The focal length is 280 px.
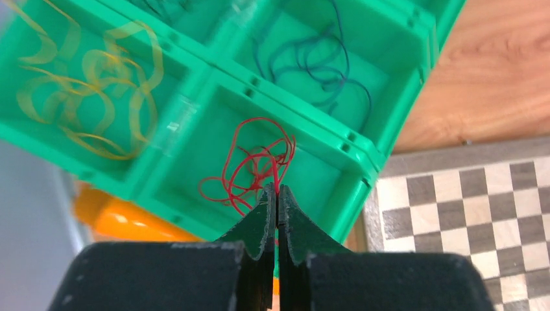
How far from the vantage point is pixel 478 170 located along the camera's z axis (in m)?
0.30

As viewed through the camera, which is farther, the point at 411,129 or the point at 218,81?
the point at 411,129

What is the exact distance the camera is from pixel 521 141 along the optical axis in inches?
12.12

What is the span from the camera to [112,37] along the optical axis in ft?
0.80

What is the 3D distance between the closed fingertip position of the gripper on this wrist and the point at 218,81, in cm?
11.2

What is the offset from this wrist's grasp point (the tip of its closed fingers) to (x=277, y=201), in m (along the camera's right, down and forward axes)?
(0.001, 0.001, -0.032)

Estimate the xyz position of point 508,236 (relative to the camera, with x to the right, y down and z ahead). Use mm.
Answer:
(248, 86, 301)

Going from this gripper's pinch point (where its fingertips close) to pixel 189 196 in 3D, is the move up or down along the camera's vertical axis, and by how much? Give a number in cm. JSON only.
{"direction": "down", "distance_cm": 2.2}

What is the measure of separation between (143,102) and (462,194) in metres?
0.35

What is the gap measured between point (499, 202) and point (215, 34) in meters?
0.33

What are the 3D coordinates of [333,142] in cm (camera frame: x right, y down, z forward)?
(4.3, -1.2, 22.5)

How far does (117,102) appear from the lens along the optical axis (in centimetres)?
27.8

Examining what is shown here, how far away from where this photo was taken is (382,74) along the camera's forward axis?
1.023 ft

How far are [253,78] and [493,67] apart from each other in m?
0.30

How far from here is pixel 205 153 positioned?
0.29 m

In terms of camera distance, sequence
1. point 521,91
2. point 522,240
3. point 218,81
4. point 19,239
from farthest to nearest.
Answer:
point 521,91
point 522,240
point 19,239
point 218,81

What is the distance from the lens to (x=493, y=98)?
333 mm

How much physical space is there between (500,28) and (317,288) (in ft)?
1.44

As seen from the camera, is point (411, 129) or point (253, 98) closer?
point (253, 98)

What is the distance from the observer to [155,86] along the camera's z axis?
0.920 feet

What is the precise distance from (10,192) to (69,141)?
101 mm

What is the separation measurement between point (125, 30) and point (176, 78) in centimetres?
6.7

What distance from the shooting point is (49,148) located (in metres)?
0.20

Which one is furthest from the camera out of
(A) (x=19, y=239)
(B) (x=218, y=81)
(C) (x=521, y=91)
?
(C) (x=521, y=91)

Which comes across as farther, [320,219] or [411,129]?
[411,129]

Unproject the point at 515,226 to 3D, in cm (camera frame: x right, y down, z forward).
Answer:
(25.7, 7.5, 30.2)

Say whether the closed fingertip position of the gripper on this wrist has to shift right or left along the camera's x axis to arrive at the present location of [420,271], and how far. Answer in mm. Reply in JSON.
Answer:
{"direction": "right", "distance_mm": 18}
